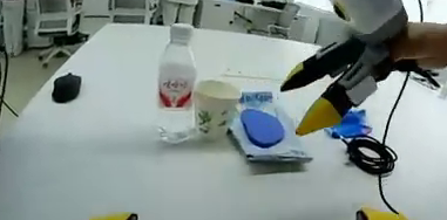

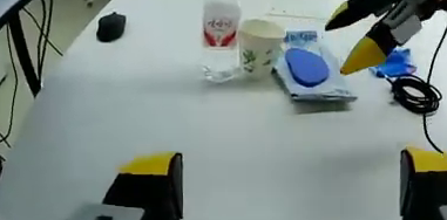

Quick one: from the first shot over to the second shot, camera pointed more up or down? down
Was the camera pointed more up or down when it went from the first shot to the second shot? down
